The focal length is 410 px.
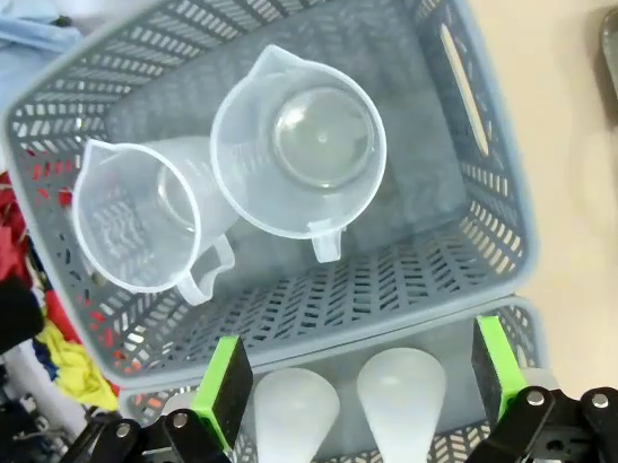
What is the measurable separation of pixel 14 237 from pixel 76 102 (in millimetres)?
1266

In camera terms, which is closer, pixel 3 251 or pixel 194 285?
pixel 194 285

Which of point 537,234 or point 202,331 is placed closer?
point 537,234

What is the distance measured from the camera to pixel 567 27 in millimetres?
264

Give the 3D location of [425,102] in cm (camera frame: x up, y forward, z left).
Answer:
(10.0, 30.0, -9.0)

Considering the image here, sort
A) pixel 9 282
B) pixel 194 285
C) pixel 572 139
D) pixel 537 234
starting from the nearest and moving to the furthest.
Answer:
pixel 537 234, pixel 194 285, pixel 572 139, pixel 9 282

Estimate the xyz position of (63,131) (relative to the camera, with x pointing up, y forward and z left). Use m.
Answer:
(0.081, 0.289, 0.202)

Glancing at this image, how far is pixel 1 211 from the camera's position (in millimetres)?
1178

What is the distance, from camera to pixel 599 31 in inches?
10.13

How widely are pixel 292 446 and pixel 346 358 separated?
101 millimetres

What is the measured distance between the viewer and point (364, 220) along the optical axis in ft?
1.097

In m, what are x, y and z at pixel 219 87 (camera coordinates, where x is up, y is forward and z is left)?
(0.119, 0.320, 0.074)

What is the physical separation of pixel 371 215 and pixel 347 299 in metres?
0.091

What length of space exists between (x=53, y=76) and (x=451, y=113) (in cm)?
27.8

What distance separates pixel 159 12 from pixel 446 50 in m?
0.175

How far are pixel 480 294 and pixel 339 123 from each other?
174mm

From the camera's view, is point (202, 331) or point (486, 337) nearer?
point (486, 337)

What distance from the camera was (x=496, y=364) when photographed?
10.5 centimetres

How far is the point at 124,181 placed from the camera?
0.272 m

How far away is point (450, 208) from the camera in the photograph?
0.319 metres

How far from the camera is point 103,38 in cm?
20.8

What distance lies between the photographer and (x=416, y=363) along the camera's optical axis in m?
0.342

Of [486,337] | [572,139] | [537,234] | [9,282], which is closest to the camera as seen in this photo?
[486,337]
